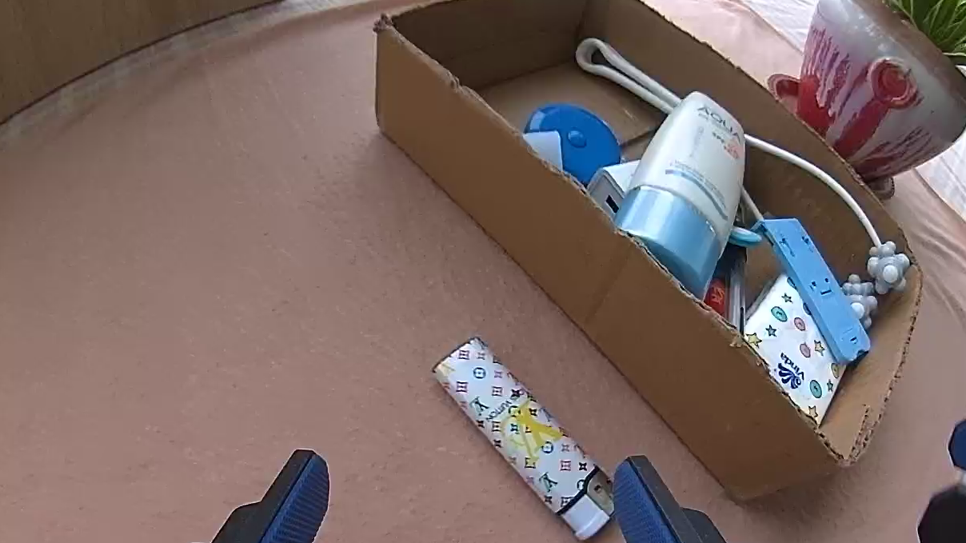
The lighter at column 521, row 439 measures 0.9 inches across.
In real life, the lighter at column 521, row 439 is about 3.1 inches long.
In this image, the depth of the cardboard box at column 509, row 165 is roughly 6.5 inches.
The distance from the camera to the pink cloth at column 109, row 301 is 6.6 inches.
